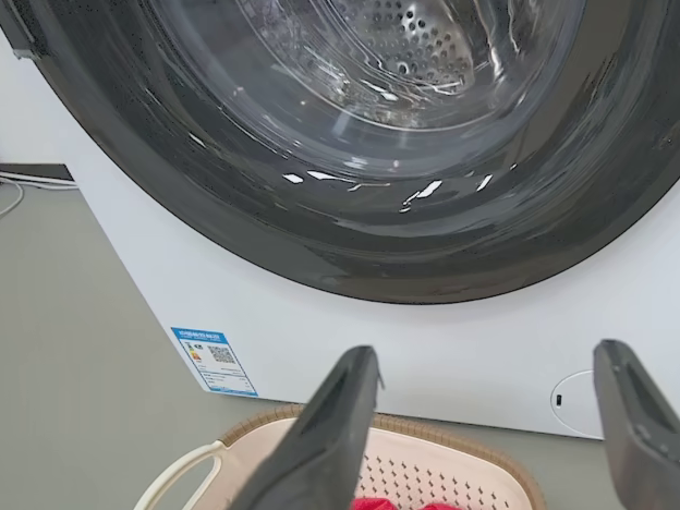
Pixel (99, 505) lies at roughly 0.671 m from the camera.
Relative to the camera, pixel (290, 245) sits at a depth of 0.491 m.
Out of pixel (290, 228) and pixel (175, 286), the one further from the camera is pixel (175, 286).
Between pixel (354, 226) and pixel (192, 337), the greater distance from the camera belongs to pixel (192, 337).
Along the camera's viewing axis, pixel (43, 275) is 1.185 m out.
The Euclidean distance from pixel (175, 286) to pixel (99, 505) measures 0.285 m.
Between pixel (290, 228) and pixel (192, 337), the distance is 0.233 m.
